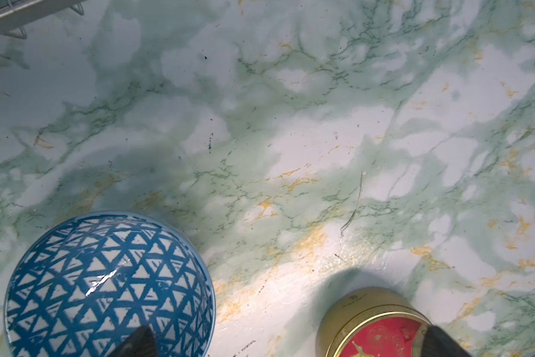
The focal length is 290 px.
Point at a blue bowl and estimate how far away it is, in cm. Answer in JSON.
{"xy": [111, 274], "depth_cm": 19.8}
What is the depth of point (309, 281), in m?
0.245
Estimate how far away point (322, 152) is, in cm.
23.7
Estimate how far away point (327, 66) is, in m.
0.231
